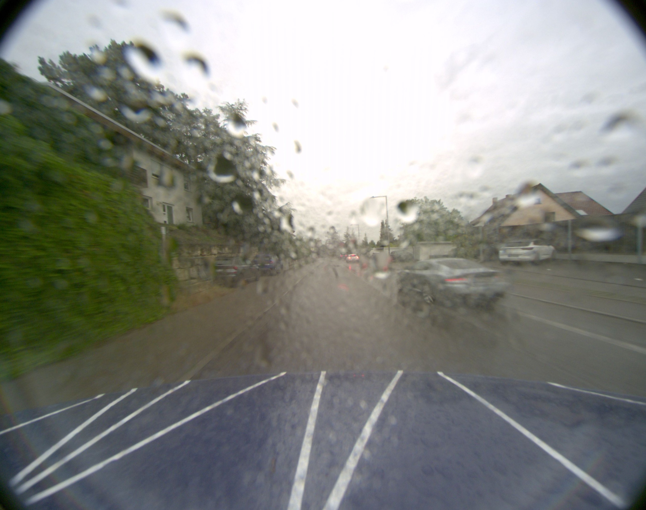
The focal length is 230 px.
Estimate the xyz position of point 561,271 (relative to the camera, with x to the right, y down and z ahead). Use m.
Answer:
(12.21, 0.72, 11.66)

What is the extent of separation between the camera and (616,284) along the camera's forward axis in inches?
327

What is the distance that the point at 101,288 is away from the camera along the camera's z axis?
4.51m

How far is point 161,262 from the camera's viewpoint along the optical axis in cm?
661

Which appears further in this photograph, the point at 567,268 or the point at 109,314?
the point at 567,268

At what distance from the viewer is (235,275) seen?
10.6m

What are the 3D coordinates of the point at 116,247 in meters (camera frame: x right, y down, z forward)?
(-4.75, -0.23, 5.18)

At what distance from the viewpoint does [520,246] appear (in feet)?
45.2

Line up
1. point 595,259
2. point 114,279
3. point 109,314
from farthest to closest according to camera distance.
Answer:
point 595,259 > point 114,279 > point 109,314

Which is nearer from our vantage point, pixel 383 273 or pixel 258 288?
pixel 258 288

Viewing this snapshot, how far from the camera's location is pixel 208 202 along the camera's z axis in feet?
56.0

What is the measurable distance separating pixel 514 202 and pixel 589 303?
1270 inches

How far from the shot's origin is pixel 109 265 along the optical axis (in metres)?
4.89

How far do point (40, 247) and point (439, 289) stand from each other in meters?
7.83

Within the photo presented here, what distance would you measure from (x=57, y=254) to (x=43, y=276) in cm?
53

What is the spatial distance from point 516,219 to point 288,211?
28.4 m

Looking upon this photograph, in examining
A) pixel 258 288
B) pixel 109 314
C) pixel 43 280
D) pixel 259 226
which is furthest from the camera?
pixel 259 226

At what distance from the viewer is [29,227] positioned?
364cm

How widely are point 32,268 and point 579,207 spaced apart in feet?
149

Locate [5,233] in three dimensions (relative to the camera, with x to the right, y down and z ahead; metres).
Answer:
(-4.77, -0.35, 3.39)

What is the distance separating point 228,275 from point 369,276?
30.8 feet

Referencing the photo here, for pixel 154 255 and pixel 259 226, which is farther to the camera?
pixel 259 226

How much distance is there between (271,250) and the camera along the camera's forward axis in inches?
897
